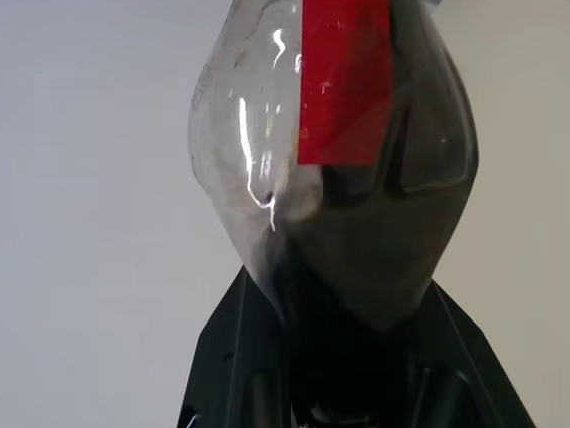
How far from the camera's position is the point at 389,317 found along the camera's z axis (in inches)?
2.51

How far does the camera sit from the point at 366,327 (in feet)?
0.207

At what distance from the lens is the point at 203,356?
0.062 metres

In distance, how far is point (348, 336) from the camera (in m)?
0.063

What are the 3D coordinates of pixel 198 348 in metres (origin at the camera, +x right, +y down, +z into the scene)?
(-0.014, 0.022, 0.064)

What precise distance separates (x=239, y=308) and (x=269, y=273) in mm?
11

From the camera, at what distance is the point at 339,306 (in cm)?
6.1

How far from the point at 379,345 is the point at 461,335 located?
1.4cm

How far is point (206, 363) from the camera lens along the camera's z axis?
6.1 centimetres

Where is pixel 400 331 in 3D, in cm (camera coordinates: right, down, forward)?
(1.9, 1.9, 6.6)

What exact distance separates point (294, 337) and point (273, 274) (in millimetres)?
12

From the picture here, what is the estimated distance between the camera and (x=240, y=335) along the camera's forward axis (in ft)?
0.209

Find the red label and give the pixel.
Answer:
(344, 65)

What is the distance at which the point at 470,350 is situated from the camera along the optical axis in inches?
2.50
